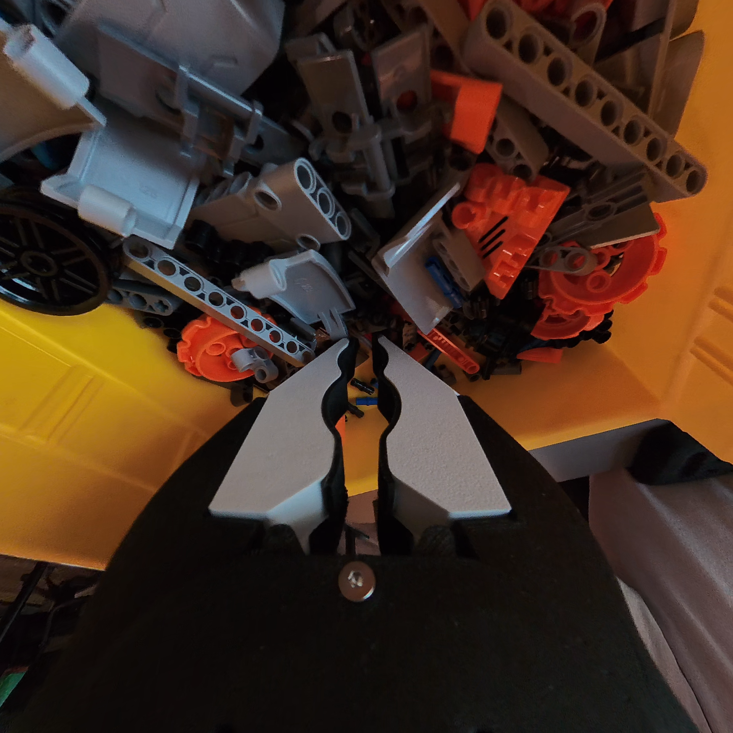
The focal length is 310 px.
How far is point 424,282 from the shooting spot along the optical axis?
11.2cm

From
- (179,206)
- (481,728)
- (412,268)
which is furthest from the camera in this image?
(412,268)

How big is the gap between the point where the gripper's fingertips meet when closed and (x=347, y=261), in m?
0.05

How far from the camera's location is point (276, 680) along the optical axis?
0.04 meters

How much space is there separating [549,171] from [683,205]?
45 millimetres

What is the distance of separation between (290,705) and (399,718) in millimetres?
14

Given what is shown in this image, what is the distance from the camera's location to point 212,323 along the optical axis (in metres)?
0.12

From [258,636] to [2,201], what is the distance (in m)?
0.11

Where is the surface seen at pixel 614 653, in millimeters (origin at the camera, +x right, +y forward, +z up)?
(37, 45, -42)

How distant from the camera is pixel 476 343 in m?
0.13

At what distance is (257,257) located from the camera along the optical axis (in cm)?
9.6

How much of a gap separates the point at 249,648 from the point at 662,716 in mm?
56

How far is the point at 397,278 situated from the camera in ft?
0.35

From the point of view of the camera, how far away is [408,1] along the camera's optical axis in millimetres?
61

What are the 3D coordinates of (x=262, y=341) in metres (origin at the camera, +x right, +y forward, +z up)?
(-0.039, 0.116, 0.009)

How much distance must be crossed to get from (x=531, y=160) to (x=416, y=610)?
0.326 ft

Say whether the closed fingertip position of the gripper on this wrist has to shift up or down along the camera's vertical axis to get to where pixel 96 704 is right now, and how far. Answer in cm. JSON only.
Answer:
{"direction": "down", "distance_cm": 5.7}

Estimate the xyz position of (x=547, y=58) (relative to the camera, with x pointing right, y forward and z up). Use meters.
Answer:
(0.037, 0.062, 0.063)

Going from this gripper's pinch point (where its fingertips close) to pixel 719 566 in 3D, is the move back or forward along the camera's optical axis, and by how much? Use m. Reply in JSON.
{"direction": "forward", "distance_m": 0.108}

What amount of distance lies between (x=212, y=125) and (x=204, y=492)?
0.266 feet

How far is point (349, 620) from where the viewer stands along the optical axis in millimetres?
46

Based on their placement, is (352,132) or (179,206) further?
(179,206)

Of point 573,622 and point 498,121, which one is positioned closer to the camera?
point 573,622

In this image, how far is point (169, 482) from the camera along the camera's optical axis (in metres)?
0.07

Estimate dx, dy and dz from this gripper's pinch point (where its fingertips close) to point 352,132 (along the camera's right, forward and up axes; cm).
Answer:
(-0.2, -8.8, 3.5)

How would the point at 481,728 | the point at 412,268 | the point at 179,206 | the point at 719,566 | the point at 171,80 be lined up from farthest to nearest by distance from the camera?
the point at 719,566 → the point at 412,268 → the point at 179,206 → the point at 171,80 → the point at 481,728

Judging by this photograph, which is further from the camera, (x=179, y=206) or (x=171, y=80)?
(x=179, y=206)
